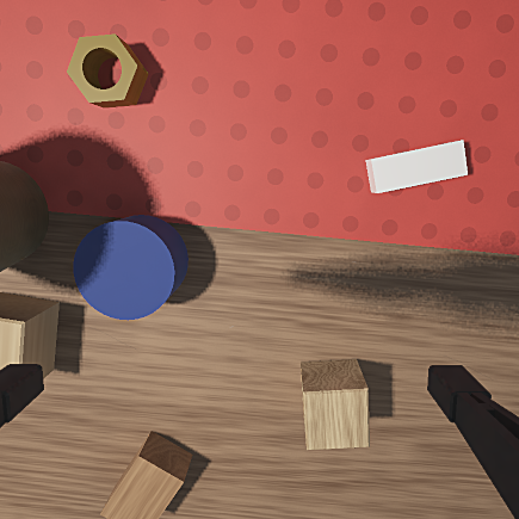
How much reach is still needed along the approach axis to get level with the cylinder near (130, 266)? 0.099 m
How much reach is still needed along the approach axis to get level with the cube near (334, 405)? 0.093 m
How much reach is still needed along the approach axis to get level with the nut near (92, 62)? 0.119 m
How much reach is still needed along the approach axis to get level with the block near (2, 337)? 0.097 m
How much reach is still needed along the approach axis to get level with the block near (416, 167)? 0.111 m
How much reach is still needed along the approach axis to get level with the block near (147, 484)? 0.108 m
